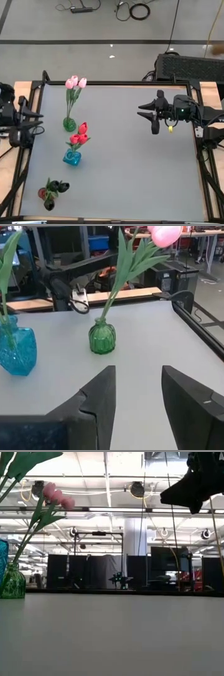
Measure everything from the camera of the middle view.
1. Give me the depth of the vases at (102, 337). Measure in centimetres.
47.4
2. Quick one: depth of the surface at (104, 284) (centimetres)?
183.7
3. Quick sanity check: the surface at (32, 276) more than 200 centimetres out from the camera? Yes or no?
Yes
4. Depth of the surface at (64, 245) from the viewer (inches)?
116.2
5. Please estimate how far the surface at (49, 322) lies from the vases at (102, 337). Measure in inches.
8.6
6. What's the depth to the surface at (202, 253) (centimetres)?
374.3
